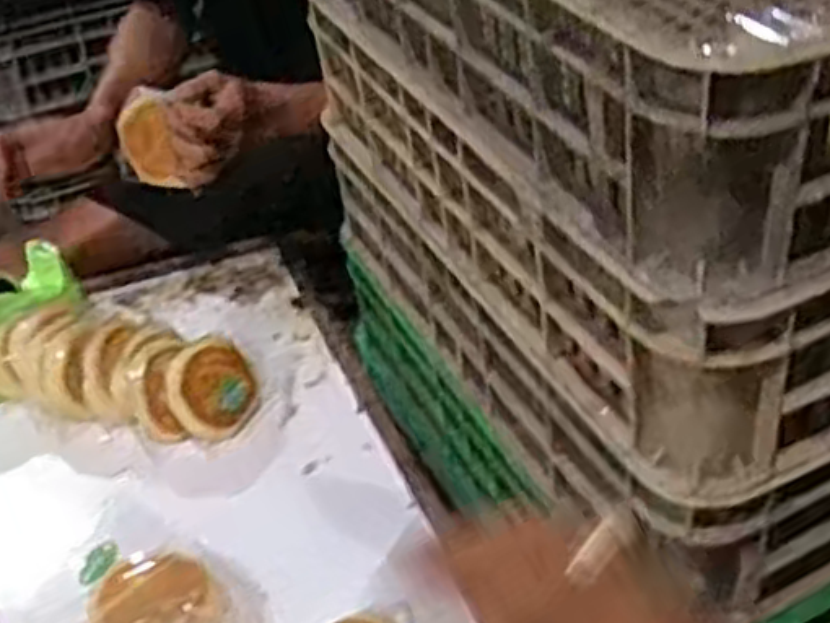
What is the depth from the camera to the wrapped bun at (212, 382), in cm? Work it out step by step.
Opposite edges: (212, 335), (212, 443)
Real size across the line of sight ≈ 10.9 cm
Size in pixels = 443 − 335 = 108 px
Focal length ≈ 1070 px
Depth = focal length × real size / size in pixels = 1070 × 10.9 / 108 = 108.0 cm
